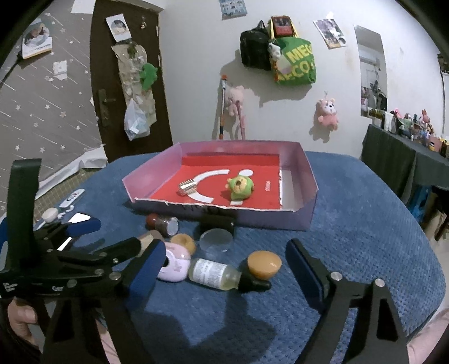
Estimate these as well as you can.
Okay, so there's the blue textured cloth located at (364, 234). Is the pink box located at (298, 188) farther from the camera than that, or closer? farther
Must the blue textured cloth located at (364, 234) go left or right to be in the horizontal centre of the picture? left
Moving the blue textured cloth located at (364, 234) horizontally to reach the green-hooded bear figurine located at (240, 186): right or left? left
